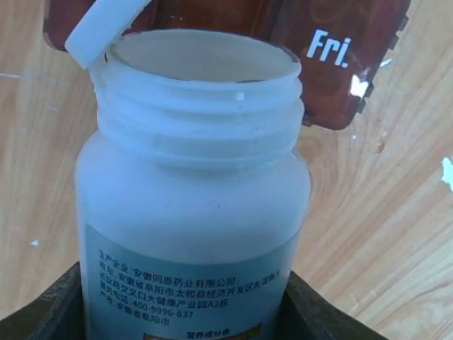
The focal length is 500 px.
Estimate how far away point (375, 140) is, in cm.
15.8
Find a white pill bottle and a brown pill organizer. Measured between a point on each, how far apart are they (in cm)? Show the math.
White pill bottle: at (191, 170), depth ≈ 8.5 cm
Brown pill organizer: at (308, 1), depth ≈ 11.5 cm
Gap in the image plane ≈ 5.1 cm
Depth gap = 11.5 − 8.5 = 3.0 cm
Distance = √(gap in the image plane² + depth gap²) = √(5.1² + 3.0²) = 5.9 cm
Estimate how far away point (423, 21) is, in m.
0.135
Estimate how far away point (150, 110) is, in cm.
8.1
